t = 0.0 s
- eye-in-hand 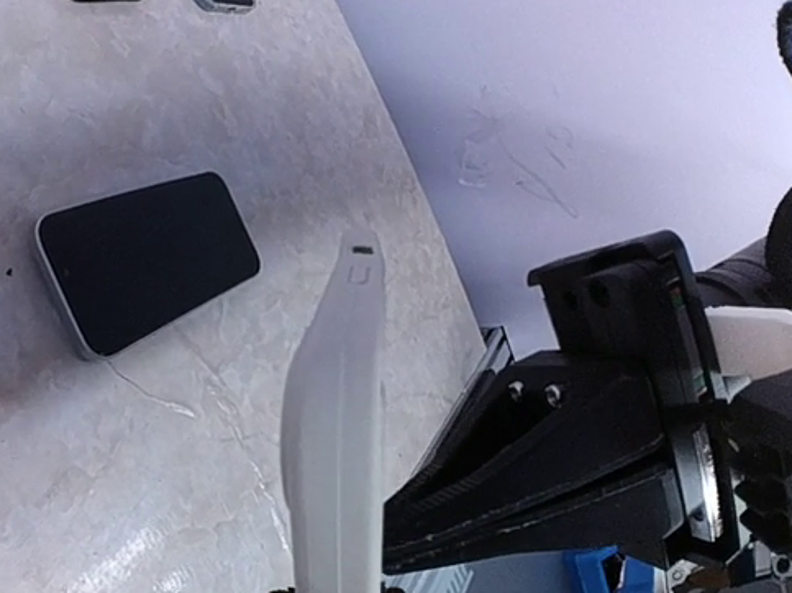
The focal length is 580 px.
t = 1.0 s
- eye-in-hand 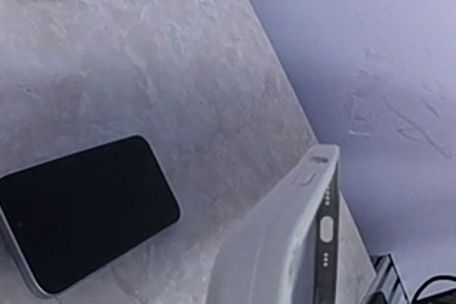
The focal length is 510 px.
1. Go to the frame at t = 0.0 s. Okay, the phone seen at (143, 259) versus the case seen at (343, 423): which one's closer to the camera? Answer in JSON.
{"answer": "case"}
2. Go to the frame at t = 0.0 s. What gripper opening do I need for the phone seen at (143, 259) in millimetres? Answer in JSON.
{"answer_mm": 69}
